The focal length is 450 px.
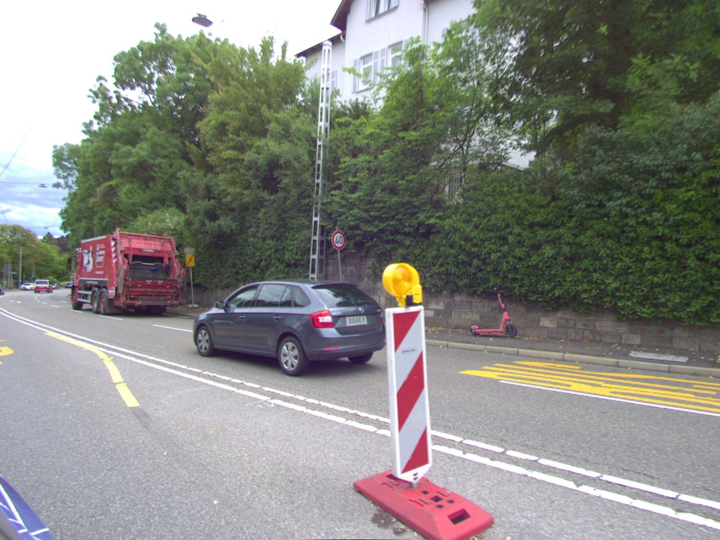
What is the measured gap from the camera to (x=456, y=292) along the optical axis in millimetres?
12245

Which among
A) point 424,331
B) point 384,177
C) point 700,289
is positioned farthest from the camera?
point 384,177

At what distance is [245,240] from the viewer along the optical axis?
741 inches

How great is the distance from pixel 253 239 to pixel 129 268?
4770 millimetres

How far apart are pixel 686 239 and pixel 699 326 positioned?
5.63 ft

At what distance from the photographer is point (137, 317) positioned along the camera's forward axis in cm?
1903

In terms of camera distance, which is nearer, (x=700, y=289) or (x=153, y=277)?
(x=700, y=289)

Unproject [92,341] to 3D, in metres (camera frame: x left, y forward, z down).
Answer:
(6.25, 10.49, 1.62)

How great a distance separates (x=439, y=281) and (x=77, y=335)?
972cm

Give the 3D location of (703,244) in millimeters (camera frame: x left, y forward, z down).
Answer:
(-6233, 8170, -456)

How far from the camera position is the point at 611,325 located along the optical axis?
9.68 m

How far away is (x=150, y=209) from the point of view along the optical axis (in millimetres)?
29022

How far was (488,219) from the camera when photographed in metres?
11.0

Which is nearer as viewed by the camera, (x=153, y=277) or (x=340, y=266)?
(x=340, y=266)

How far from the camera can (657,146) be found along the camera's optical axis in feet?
27.7

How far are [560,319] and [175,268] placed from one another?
1562 centimetres

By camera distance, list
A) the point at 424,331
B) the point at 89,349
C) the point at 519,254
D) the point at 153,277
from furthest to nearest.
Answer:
1. the point at 153,277
2. the point at 519,254
3. the point at 89,349
4. the point at 424,331

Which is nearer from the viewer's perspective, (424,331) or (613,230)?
(424,331)

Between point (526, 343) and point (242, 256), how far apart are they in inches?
496

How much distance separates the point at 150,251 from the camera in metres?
18.6

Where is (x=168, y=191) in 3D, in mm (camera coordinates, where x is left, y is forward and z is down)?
(13752, 32122, -5438)

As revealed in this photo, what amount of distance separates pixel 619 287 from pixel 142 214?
2569cm

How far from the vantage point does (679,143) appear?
8.39m
